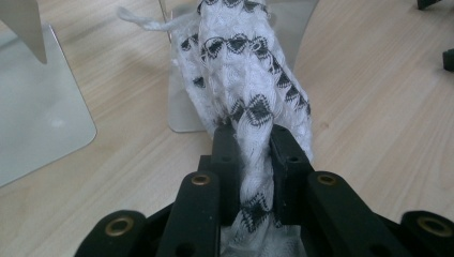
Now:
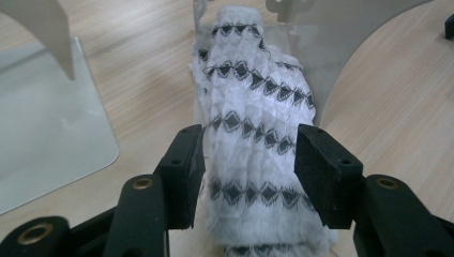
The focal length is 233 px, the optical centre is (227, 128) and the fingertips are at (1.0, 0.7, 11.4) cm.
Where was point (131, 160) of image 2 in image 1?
[108, 139]
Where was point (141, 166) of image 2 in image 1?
[119, 144]
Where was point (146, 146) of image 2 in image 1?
[122, 125]
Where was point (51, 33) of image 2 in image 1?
[23, 22]
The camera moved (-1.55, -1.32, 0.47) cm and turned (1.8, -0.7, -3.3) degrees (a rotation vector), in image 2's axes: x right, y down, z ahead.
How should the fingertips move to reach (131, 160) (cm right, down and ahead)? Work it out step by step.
In image 1: (108, 139)
Lens distortion: small
With the camera's turn undone = (108, 139) rotated by (-1.8, 0.7, 3.3) degrees = (111, 139)
Disparity in y = 139 - 160 = -21 px
Pixels from centre = 139 - 128 = 11 px
Depth = (focal length · move down - pixels from centre · move ahead) / disparity = (233 · (-1.32) - 11 · 0.47) / (-21) = (-307.56 - 5.17) / (-21) = -312.73 / (-21) = 14.9 cm
Right of the camera = (x - centre x) · depth / focal length = (131 - 227) · 14.9 / 233 = -6.1 cm
Down from the camera = (y - centre y) · depth / focal length = (160 - 128) · 14.9 / 233 = 2.0 cm
Offset = (right, down, depth) - fingertips = (-6.1, 2.0, 14.9) - (1.0, 0.7, 11.4) = (-7.1, 1.3, 3.5) cm
Would closing now pinch that exact spot? no
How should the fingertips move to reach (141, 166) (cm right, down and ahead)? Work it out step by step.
In image 1: (119, 144)
Lens distortion: small
With the camera's turn undone = (119, 144) rotated by (-1.8, 0.7, 3.3) degrees = (121, 145)
Disparity in y = 145 - 166 = -21 px
Pixels from centre = 145 - 128 = 17 px
Depth = (focal length · move down - pixels from centre · move ahead) / disparity = (233 · (-1.32) - 17 · 0.47) / (-21) = (-307.56 - 7.99) / (-21) = -315.55 / (-21) = 15.0 cm
Right of the camera = (x - centre x) · depth / focal length = (141 - 227) · 15.0 / 233 = -5.5 cm
Down from the camera = (y - centre y) · depth / focal length = (166 - 128) · 15.0 / 233 = 2.4 cm
Offset = (right, down, depth) - fingertips = (-5.5, 2.4, 15.0) - (1.0, 0.7, 11.4) = (-6.5, 1.7, 3.6) cm
Would closing now pinch that exact spot? no
